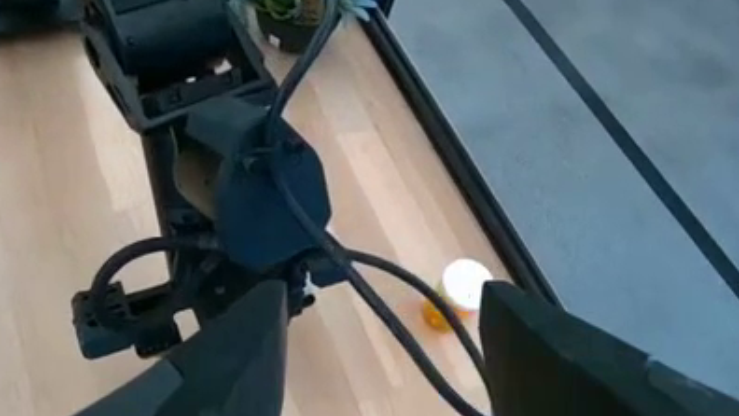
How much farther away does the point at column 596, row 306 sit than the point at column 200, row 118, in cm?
143.6 cm.
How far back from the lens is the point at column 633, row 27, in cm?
252.8 cm.
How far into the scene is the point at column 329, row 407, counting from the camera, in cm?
48.8 cm.
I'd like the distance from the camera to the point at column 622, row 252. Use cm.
185.9 cm.
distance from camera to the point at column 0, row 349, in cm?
44.0 cm.
